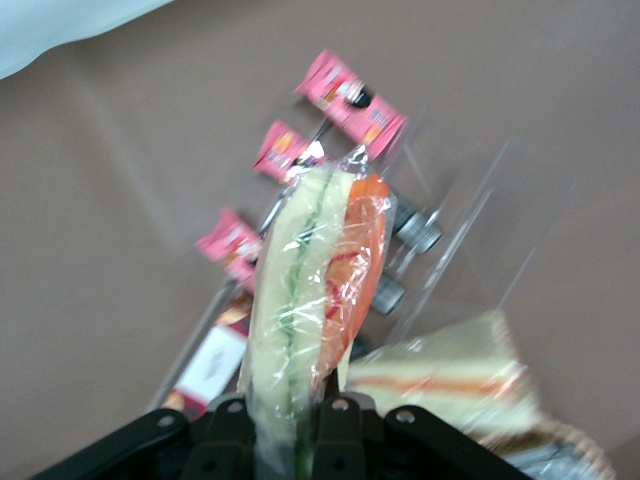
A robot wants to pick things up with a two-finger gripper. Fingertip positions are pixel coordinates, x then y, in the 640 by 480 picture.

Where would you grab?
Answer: [[321, 134], [370, 84]]

